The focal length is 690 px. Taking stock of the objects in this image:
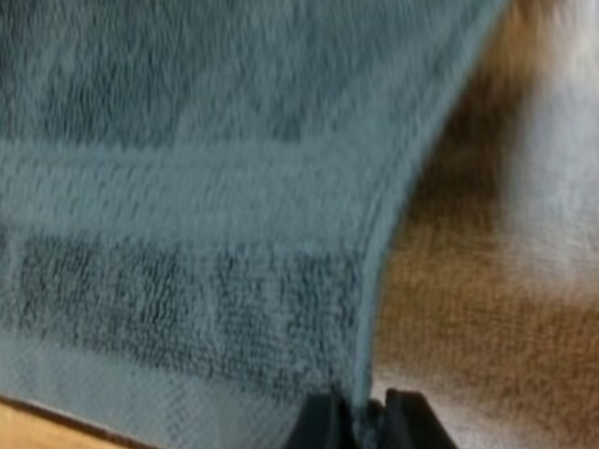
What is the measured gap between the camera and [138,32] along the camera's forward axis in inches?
6.49

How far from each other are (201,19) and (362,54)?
4.0 cm

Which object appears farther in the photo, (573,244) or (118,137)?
(118,137)

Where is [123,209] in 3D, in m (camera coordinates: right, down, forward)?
(-0.042, -0.004, 0.169)

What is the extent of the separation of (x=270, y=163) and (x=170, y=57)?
3.6 cm

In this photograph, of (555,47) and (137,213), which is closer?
(555,47)

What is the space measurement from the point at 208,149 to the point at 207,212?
0.014 m

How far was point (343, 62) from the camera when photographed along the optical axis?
142mm

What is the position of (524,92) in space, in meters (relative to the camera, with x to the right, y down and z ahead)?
(0.040, -0.024, 0.123)

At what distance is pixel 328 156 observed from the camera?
0.473ft

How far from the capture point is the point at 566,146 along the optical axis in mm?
148

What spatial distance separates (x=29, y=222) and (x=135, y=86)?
0.048 m

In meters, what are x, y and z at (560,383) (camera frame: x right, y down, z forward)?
(0.061, 0.037, 0.161)

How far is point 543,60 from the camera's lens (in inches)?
4.76

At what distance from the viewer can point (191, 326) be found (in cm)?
16.1

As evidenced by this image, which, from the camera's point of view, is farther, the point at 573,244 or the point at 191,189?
the point at 191,189

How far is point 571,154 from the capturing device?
5.80 inches

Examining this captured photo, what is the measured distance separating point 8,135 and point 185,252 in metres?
0.063

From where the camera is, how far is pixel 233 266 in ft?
0.504

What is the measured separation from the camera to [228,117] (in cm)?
15.5

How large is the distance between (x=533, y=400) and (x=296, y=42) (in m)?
0.100
